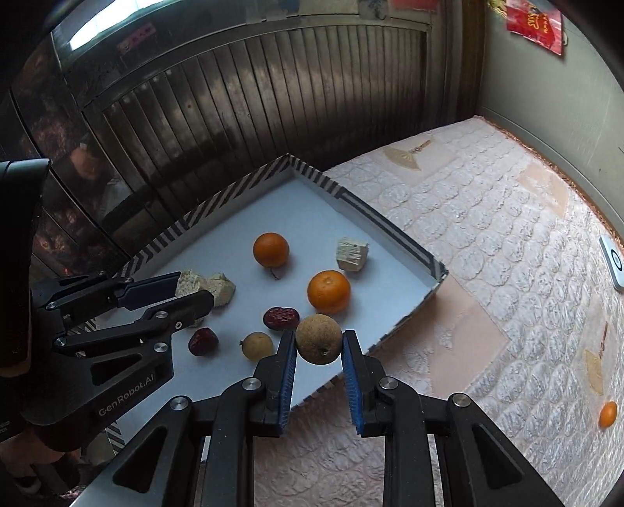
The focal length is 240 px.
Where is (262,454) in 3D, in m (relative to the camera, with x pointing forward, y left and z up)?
(0.147, 0.040, -0.138)

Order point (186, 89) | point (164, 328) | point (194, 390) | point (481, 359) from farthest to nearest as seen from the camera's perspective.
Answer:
point (186, 89), point (194, 390), point (481, 359), point (164, 328)

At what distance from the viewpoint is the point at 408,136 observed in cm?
50.2

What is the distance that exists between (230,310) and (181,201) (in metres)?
0.216

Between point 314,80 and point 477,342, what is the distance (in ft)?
1.349

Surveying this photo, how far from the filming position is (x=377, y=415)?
6.5 centimetres

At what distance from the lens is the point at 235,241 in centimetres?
25.1

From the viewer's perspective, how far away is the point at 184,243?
0.256 metres

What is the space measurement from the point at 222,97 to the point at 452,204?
12.76 inches

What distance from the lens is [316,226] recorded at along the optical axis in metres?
0.245

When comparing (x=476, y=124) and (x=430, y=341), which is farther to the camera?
(x=476, y=124)

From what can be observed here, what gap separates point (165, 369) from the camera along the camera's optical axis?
0.089 meters

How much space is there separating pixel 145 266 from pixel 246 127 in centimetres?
23.8

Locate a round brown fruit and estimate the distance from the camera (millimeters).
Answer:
[318,339], 111 millimeters

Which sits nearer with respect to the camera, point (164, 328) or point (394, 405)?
point (394, 405)

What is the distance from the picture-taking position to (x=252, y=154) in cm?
33.5

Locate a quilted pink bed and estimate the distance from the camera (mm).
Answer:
[507,253], 198 mm

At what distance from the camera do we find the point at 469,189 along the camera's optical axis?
25.0cm

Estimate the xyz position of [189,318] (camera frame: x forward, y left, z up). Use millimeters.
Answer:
(134, 77, -25)
